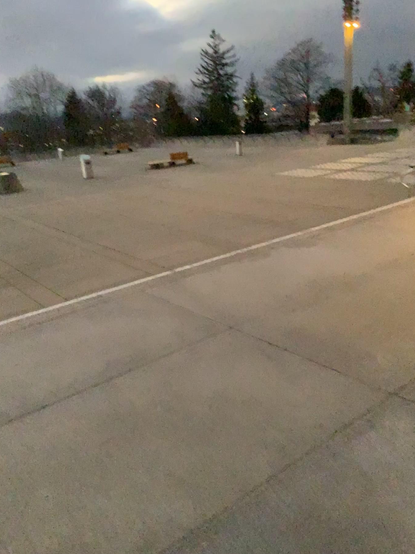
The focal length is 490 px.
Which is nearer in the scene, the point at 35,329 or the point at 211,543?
the point at 211,543

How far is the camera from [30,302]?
4.89 m

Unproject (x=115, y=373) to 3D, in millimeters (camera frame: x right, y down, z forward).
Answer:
(-624, 653, 3313)

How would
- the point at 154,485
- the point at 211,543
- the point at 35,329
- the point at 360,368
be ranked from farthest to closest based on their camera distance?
the point at 35,329, the point at 360,368, the point at 154,485, the point at 211,543

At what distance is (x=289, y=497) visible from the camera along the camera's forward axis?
6.91 ft

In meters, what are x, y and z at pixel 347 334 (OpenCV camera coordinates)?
(1.02, 0.42, 3.57)

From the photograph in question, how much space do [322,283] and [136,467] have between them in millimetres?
2828

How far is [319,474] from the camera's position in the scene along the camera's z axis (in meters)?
2.22

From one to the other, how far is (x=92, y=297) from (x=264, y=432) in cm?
281

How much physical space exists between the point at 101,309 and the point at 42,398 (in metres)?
1.54

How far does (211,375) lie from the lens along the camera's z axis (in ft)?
10.4

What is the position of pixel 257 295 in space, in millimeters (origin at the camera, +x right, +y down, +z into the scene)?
(468, 170, 4538)

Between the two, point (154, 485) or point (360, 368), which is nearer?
point (154, 485)

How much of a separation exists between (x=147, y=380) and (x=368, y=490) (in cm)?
155

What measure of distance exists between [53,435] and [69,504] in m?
0.57

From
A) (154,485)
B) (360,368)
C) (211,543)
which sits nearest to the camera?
(211,543)

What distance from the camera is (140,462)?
241cm

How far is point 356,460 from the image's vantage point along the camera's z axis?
228 centimetres

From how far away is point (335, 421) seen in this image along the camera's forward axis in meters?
2.58

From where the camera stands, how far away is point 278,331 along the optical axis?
3734 millimetres

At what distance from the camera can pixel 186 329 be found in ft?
12.8

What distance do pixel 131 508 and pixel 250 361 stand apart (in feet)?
4.62
